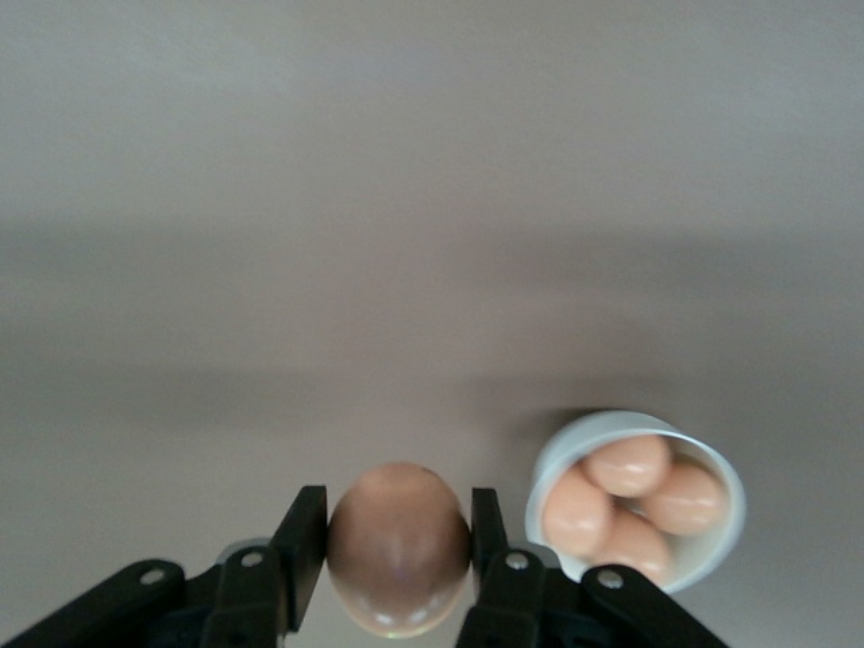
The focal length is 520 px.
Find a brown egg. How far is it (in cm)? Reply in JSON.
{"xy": [635, 546], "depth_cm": 29.9}
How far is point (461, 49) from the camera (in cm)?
26.2
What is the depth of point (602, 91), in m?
0.267
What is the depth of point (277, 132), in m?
0.277
